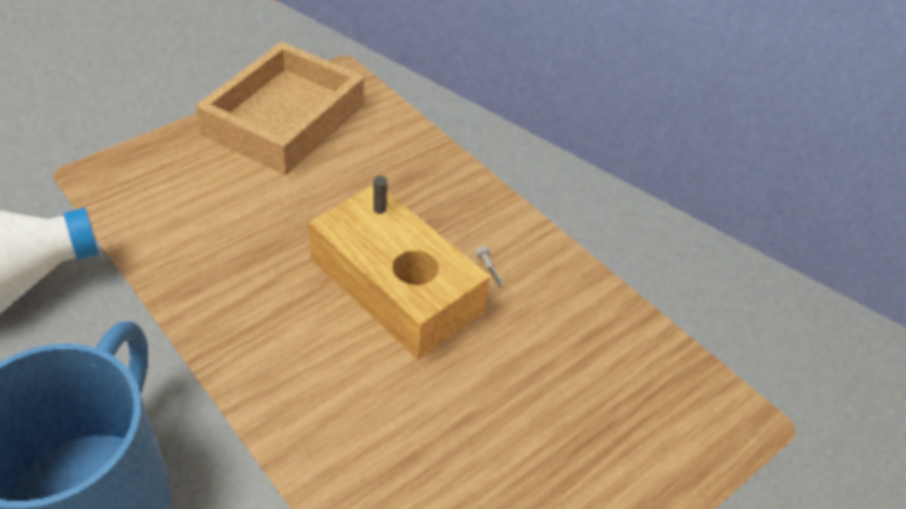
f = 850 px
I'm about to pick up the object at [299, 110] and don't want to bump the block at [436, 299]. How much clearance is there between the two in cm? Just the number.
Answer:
7.5
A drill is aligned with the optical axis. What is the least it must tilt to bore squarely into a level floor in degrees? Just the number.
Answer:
43
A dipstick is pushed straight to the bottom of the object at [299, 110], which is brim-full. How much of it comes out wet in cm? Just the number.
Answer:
2.0
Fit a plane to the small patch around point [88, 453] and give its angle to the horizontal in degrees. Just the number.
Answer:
0
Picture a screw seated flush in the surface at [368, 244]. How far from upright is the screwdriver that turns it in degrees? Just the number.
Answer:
0
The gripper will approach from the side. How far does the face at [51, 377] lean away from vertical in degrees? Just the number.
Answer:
0
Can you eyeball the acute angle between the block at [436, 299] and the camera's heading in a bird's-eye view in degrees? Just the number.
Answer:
48
